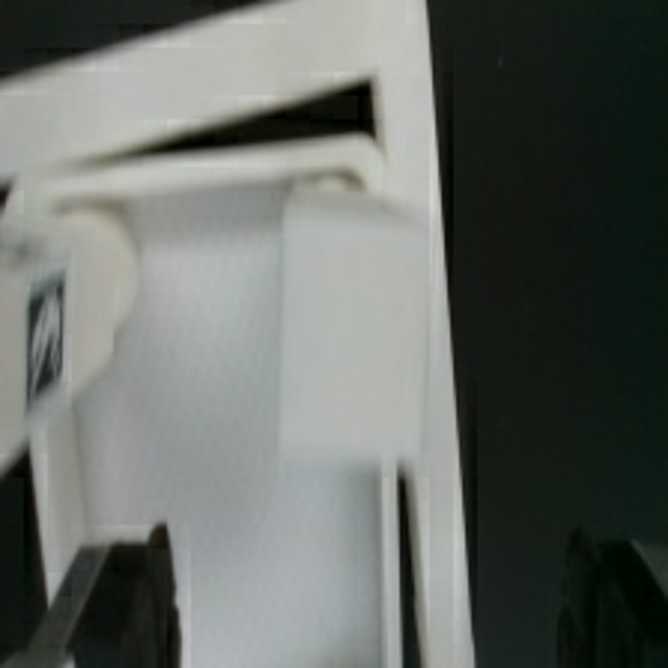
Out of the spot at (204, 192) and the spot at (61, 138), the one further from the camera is the spot at (204, 192).
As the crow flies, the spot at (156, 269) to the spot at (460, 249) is 5.5 inches.
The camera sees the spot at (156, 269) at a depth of 8.4 inches.
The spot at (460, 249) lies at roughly 8.8 inches from the camera.
